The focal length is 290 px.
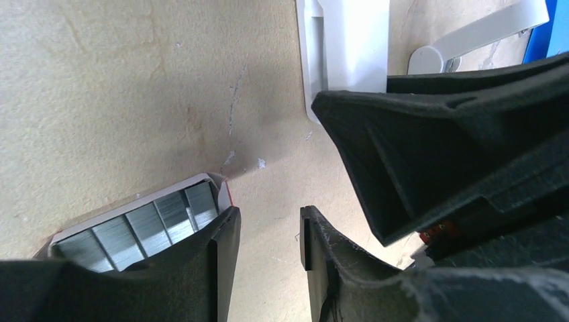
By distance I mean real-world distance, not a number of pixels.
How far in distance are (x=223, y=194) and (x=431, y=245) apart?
0.341 feet

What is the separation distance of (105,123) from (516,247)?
0.495ft

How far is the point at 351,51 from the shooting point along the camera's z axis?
0.14 m

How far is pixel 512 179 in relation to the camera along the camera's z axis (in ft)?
0.24

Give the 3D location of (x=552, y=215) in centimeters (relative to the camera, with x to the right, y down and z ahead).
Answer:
(7.7, 1.5, 8.4)

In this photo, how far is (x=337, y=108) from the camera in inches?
5.34

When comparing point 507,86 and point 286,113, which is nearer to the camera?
point 507,86

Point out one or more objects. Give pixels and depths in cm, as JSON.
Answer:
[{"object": "staples", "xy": [141, 225], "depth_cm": 13.6}]

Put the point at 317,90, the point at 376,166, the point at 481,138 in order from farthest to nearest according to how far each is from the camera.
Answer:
the point at 317,90 → the point at 376,166 → the point at 481,138

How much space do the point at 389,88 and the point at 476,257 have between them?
9.4 centimetres

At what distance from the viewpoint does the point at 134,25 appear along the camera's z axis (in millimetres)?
111

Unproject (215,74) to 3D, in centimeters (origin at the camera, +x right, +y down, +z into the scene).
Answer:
(-3.5, -4.2, 13.6)

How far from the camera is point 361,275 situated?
6.6 cm

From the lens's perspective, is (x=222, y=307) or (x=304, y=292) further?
(x=304, y=292)

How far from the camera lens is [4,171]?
4.13 inches

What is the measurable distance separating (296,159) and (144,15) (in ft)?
0.37

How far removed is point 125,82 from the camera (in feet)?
0.38

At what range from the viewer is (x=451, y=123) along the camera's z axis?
9.5 cm
